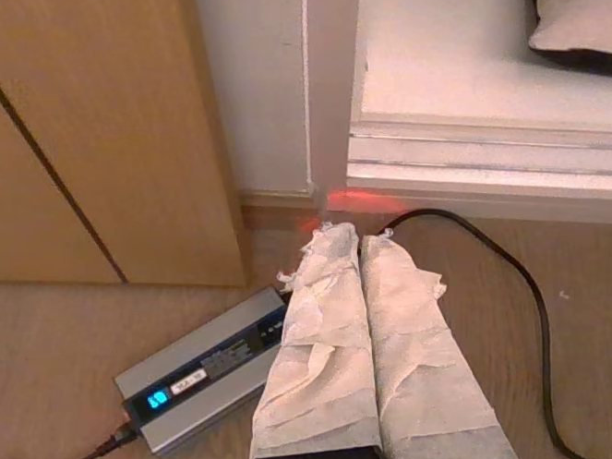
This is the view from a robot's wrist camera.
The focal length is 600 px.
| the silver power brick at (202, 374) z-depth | 0.684 metres. |
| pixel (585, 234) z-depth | 0.839 metres. |
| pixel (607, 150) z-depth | 0.820 metres. |
